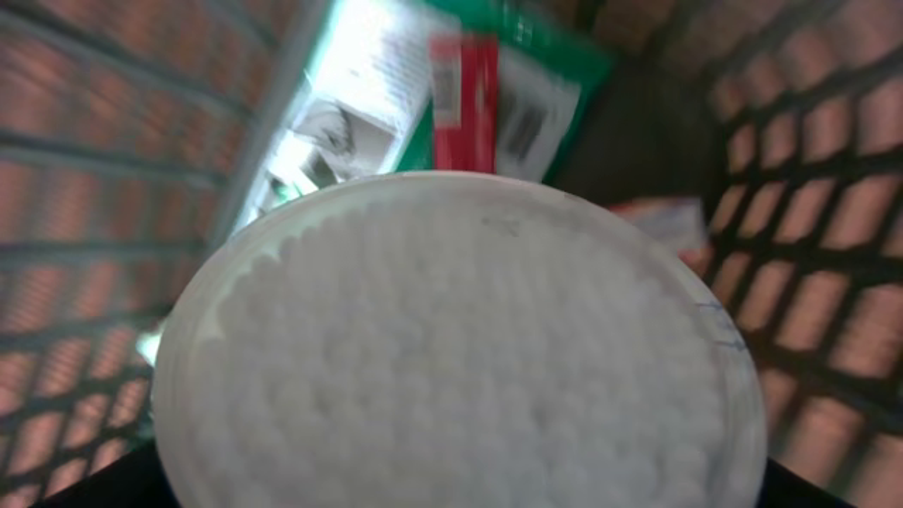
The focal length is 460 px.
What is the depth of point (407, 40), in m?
0.225
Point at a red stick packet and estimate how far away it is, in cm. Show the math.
Pixel: (462, 54)
Edge pixels: (433, 104), (495, 104)
Apparent size = 495 - 433 = 62 px
Actual size: about 3.0 cm
Distance = focal length * actual size / apparent size = 460 * 3.0 / 62 = 22.3 cm
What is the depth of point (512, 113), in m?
0.227
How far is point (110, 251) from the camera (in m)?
0.186
